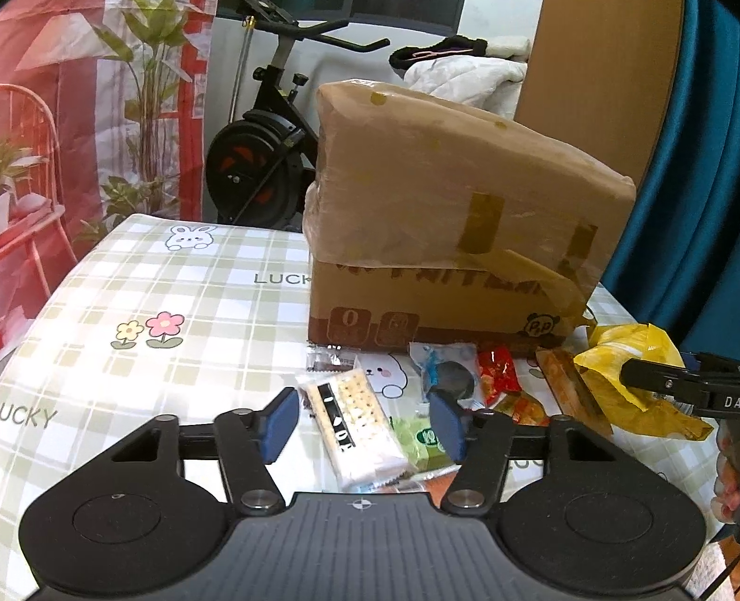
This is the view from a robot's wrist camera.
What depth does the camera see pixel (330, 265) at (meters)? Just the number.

0.277

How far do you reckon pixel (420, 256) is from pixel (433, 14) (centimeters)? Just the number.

140.4

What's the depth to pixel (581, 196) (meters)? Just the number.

0.255

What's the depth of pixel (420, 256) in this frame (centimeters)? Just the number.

27.7

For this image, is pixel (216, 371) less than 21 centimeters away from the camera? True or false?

false

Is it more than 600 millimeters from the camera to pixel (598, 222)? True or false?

false

